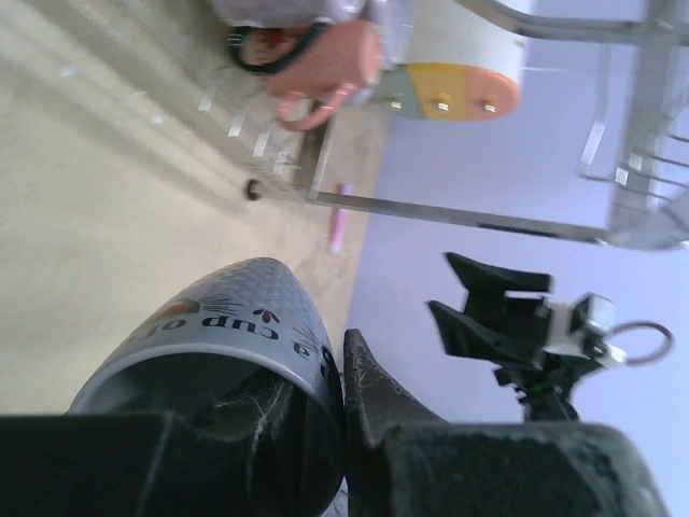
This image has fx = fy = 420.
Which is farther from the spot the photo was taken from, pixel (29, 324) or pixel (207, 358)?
pixel (29, 324)

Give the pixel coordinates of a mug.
(226, 324)

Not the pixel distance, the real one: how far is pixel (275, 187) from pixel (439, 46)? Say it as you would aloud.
thirty-three centimetres

